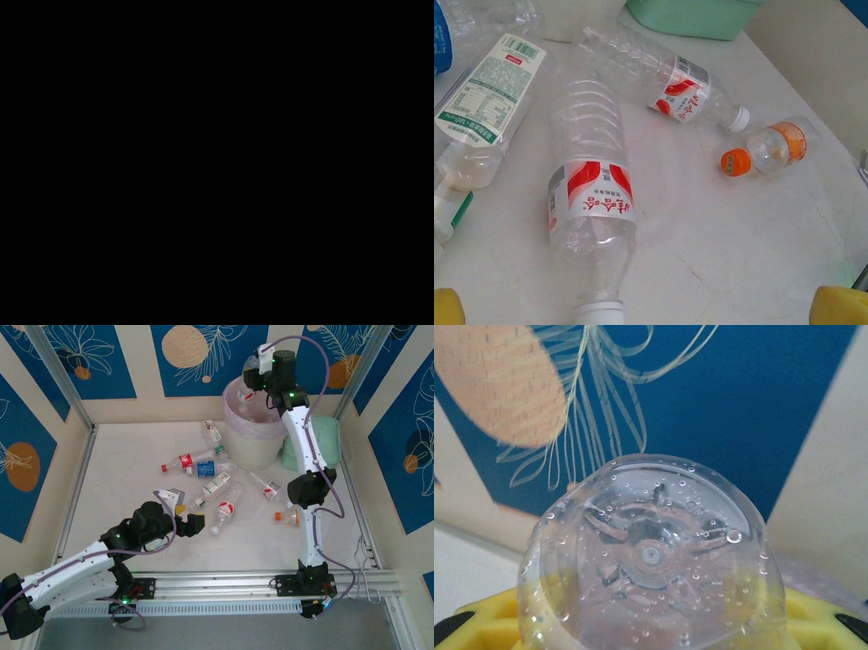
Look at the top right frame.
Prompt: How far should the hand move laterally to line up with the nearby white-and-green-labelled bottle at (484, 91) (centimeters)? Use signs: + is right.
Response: -10.8

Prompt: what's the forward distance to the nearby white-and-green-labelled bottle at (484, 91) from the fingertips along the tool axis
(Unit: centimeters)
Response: 18.8

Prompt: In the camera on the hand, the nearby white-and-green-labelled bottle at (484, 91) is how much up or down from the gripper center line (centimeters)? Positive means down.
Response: -1.2

